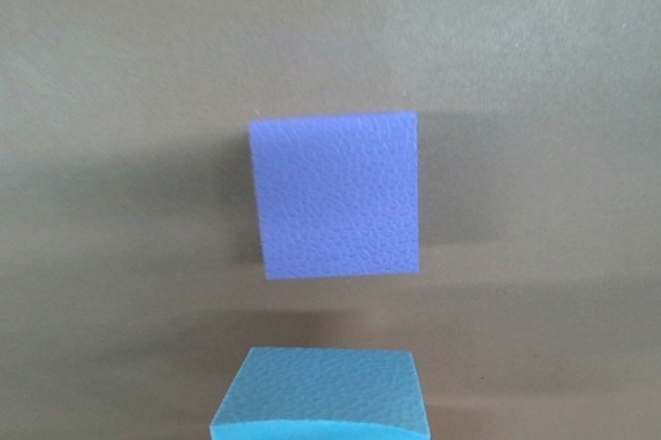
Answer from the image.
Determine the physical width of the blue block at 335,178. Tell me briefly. For the blue block at 335,178, the width is 5.7 cm.
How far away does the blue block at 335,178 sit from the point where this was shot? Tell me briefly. From the viewpoint of this photo, the blue block at 335,178 is 17.9 cm away.
